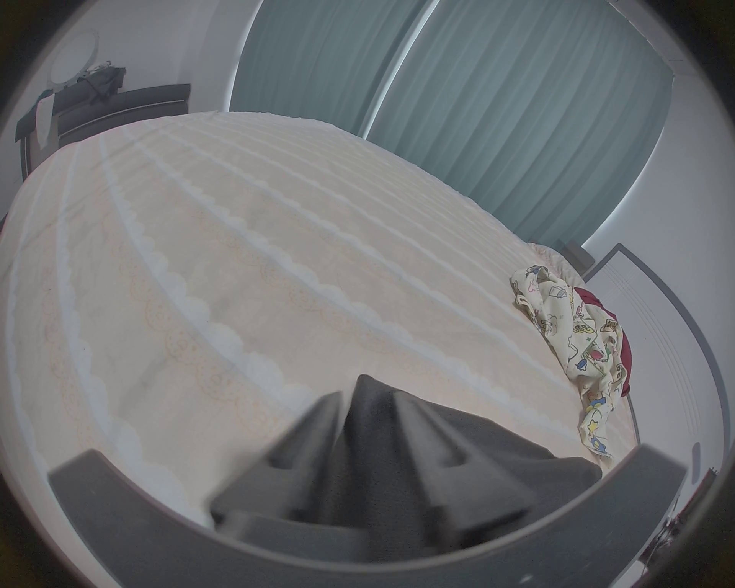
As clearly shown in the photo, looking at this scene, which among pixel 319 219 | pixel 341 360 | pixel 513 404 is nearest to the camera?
pixel 341 360

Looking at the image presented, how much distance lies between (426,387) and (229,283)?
5.98 inches

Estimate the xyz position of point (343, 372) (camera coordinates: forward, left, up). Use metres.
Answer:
(0.112, 0.014, -0.046)

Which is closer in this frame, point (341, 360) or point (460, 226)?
point (341, 360)

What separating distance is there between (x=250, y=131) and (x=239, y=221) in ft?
1.452

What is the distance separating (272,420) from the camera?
81 mm

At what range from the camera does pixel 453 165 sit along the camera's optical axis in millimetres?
1117

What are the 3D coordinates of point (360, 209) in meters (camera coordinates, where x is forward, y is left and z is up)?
(0.265, 0.009, 0.118)

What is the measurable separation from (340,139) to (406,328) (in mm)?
837

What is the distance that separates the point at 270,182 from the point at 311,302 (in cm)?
19.7

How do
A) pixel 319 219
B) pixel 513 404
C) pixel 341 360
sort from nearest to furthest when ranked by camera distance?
pixel 341 360
pixel 513 404
pixel 319 219

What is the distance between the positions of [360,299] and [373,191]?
27.1 cm

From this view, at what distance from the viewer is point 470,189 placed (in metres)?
1.168

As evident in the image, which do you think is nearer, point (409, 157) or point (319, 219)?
point (319, 219)

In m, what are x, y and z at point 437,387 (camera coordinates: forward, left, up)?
(0.129, -0.050, -0.066)

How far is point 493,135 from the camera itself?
0.900 meters

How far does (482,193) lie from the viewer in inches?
45.37

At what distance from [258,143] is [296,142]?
123 mm

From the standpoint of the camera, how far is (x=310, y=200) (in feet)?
0.757

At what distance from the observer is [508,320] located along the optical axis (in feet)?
0.773

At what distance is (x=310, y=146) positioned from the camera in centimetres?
41.7

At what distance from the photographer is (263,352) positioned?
0.331ft

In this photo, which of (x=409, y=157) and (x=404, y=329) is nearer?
(x=404, y=329)
